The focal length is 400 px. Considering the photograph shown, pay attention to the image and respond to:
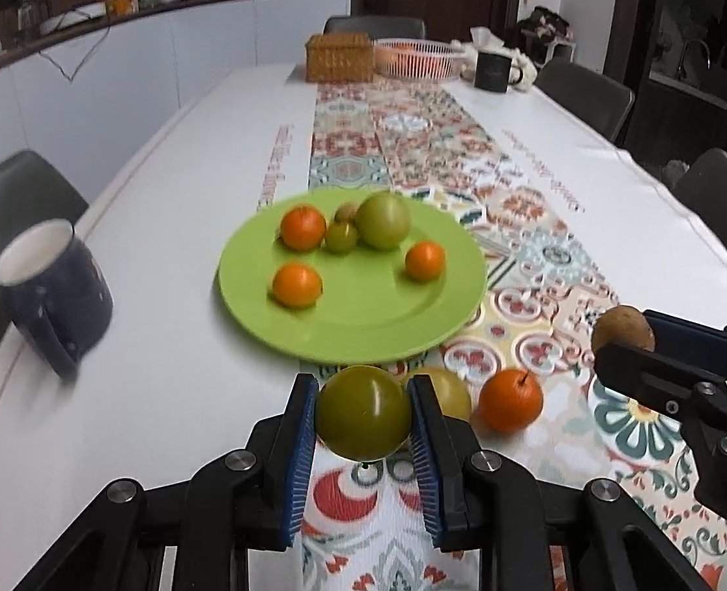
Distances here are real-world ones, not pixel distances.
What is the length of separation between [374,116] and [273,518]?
2.278ft

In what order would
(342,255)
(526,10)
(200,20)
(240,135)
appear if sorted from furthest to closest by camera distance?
(526,10)
(200,20)
(240,135)
(342,255)

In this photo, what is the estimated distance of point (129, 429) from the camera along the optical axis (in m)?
0.226

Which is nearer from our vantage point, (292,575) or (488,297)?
(292,575)

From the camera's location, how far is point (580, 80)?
0.791 m

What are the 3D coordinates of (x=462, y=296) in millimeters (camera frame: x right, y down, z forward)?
(76, 1, 300)

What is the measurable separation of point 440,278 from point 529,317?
3.24 inches

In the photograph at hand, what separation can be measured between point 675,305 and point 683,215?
264 mm

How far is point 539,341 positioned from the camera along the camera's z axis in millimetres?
292

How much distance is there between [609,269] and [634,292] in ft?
0.125

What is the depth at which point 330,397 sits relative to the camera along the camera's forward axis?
0.344 ft

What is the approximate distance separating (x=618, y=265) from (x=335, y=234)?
0.300m

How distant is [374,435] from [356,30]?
57.04 inches

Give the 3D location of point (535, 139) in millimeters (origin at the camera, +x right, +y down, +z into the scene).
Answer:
(306, -276, 628)

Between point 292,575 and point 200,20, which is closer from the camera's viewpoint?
point 292,575

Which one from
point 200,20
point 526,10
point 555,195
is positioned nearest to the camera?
point 555,195

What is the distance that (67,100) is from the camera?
85.3cm

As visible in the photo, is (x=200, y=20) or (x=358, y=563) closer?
(x=358, y=563)

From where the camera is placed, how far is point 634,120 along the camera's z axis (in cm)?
161.3

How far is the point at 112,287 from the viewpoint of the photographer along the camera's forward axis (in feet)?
1.063

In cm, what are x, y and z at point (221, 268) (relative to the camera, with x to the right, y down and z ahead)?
(-11.5, -2.1, 31.1)

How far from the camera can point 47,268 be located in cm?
21.3

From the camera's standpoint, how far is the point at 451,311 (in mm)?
288
